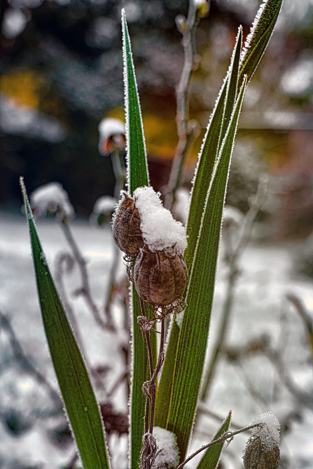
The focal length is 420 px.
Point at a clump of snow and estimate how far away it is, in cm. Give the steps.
Pixel: (158, 222)
Edge pixels: (137, 188), (178, 253)
Size in the image = sqrt((178 - 137)**2 + (253 - 188)**2) = 77 px
Real size ~ 3.0 cm
Depth = focal length * real size / size in the image = 420 * 3.0 / 77 = 16.4 cm
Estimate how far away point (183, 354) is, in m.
0.211
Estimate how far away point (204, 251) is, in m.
0.200
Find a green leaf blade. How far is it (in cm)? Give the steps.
Pixel: (200, 299)
Edge pixels: (181, 460), (245, 80)
Size in the image = sqrt((245 - 181)**2 + (460 - 80)**2) = 385 px
Real size ~ 18.9 cm
Depth = focal length * real size / size in the image = 420 * 18.9 / 385 = 20.6 cm
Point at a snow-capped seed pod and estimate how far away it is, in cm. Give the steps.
Pixel: (127, 227)
Edge pixels: (123, 192), (130, 257)
Size in the image = sqrt((130 - 123)**2 + (257 - 192)**2) = 65 px
Real size ~ 2.5 cm
Depth = focal length * real size / size in the image = 420 * 2.5 / 65 = 16.2 cm
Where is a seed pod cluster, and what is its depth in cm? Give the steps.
Pixel: (149, 262)
Edge pixels: (119, 204), (177, 306)
Size in the image = sqrt((177 - 119)**2 + (306 - 204)**2) = 117 px
Real size ~ 4.4 cm
Depth = focal length * real size / size in the image = 420 * 4.4 / 117 = 15.8 cm
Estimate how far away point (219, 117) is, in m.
0.210
